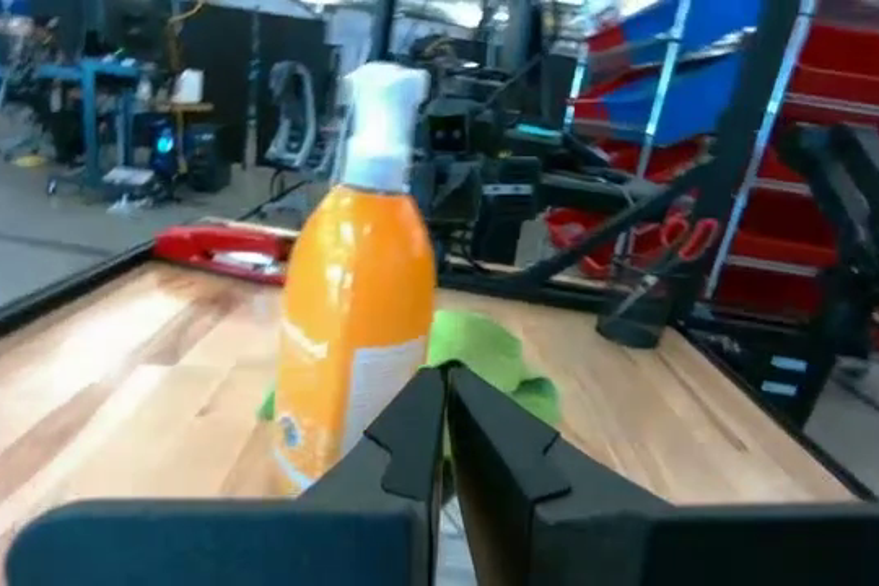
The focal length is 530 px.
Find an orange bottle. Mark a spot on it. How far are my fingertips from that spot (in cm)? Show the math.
Where the fingertips would meet: at (445, 391), depth ≈ 11.0 cm
Orange bottle: at (357, 308), depth ≈ 27.8 cm
Forward = object depth - fingertip depth = 27.8 - 11.0 = 16.8 cm
Right of the fingertips ≈ -3.1 cm
Down from the fingertips ≈ -1.4 cm
Distance = sqrt(forward^2 + right^2 + down^2) = sqrt(16.8^2 + (-3.1)^2 + (-1.4)^2) = 17.1 cm
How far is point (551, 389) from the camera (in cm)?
52.0
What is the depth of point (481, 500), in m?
0.08
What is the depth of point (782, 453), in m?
0.48
